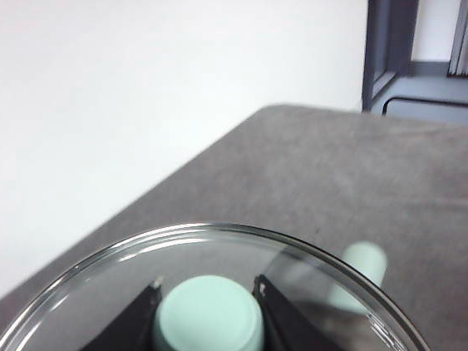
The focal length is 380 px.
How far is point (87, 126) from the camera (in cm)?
51.6
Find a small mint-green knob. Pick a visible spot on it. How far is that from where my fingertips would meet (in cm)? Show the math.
Where the fingertips would meet: at (211, 290), depth ≈ 12.3 cm
Small mint-green knob: at (208, 323), depth ≈ 9.6 cm
Forward = object depth − fingertip depth = 9.6 − 12.3 = -2.7 cm
Right of the fingertips ≈ -0.1 cm
Down from the fingertips ≈ 0.2 cm
Total distance = √(forward² + right² + down²) = √((-2.7)² + (-0.1)² + 0.2²) = 2.7 cm
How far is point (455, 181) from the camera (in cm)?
53.2
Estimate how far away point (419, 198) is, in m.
0.52
